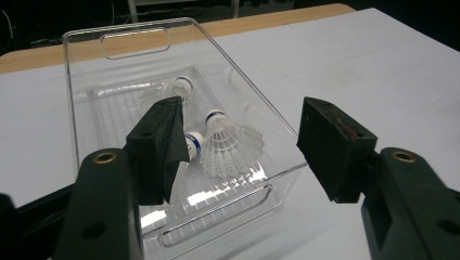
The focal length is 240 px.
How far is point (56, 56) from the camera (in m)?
0.382
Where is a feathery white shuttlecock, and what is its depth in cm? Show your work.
Location: (233, 143)
Opposite edges: (204, 141), (262, 149)
Size in the image = √((262 - 204)² + (149 - 141)²) = 59 px
Physical size ≈ 6.2 cm
Distance from the camera = focal length × physical size / size in the image = 240 × 6.2 / 59 = 25.2 cm
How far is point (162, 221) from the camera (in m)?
0.208
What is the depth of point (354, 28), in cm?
52.1
